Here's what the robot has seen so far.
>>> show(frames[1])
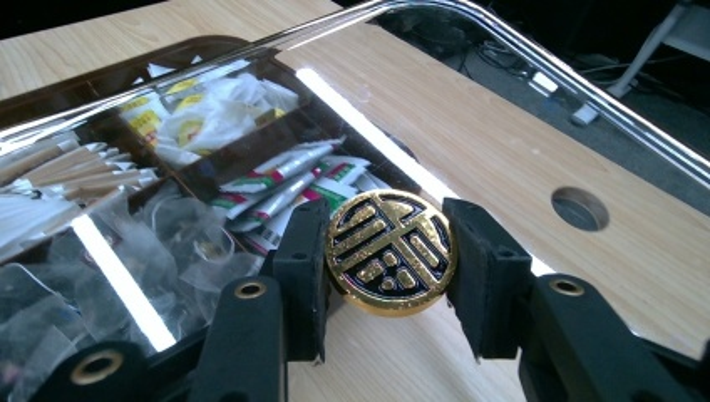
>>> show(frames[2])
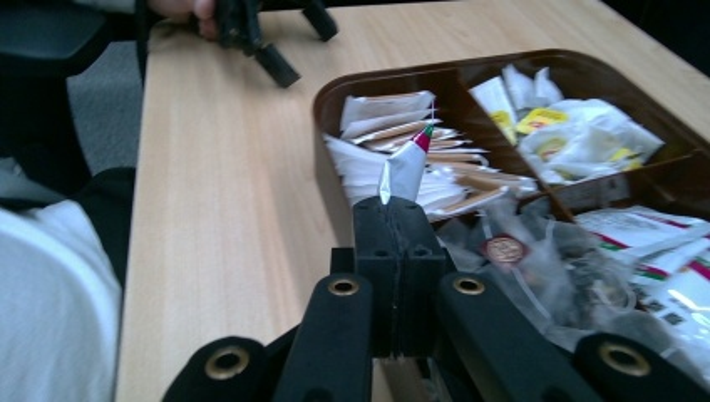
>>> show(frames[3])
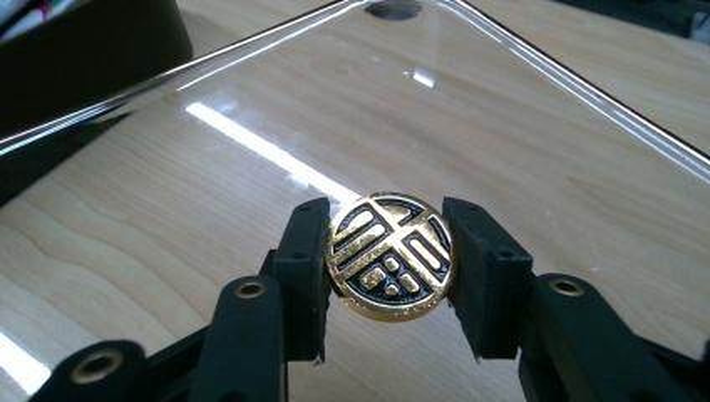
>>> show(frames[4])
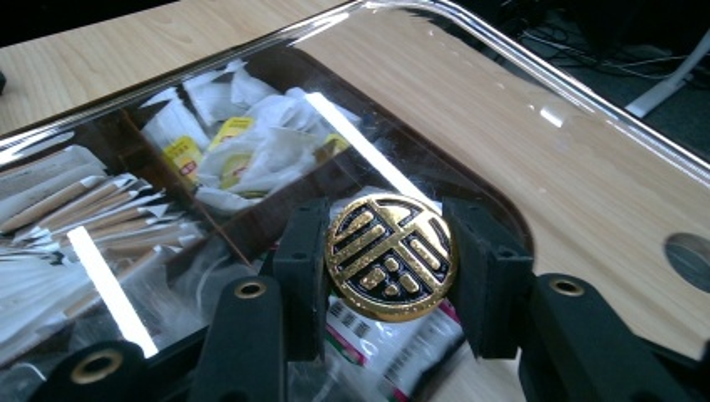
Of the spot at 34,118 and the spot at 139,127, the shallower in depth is the spot at 139,127.
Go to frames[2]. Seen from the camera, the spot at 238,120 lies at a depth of thirty-two centimetres.
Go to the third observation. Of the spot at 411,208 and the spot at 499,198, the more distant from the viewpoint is the spot at 499,198.
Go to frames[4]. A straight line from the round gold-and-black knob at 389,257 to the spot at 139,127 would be twenty-four centimetres long.
